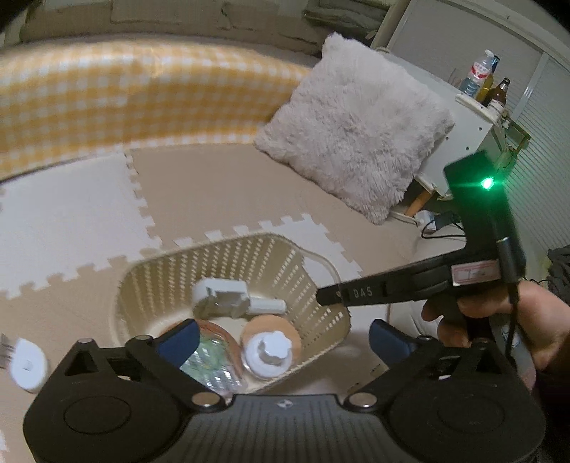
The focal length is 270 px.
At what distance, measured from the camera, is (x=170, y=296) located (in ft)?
0.848

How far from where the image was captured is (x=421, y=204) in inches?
25.73

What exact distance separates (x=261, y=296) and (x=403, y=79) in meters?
0.535

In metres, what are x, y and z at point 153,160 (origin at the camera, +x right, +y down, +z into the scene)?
(-0.259, -0.198, 0.458)

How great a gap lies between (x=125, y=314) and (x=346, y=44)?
68.1cm

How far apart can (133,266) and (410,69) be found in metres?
0.753

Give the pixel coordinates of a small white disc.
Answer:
[27,363]

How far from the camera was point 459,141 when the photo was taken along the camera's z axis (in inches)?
19.29

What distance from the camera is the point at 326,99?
492 millimetres

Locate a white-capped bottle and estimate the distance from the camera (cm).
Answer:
(267, 358), 23.9 cm

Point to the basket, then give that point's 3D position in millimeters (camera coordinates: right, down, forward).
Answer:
[322, 315], at (40, 58, 271)

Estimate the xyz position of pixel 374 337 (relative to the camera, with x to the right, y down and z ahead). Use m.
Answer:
(0.047, 0.040, 0.128)

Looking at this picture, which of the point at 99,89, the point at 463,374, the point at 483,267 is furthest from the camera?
the point at 99,89

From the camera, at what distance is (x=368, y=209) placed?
561mm

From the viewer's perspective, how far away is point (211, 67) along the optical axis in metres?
0.396

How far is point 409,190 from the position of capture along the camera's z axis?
0.668 m

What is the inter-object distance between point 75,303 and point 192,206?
240mm

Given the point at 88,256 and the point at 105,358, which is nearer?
the point at 105,358

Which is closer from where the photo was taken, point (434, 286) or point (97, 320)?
point (434, 286)

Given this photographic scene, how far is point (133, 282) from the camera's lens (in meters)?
0.205
